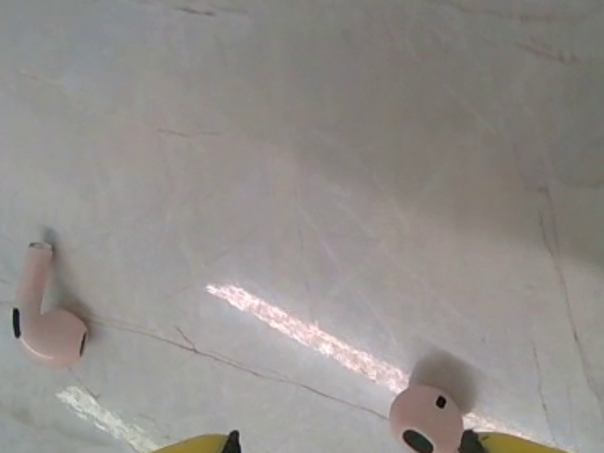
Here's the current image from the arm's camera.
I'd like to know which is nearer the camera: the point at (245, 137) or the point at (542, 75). point at (542, 75)
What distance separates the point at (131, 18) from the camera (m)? 0.145
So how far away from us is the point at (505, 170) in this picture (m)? 0.119
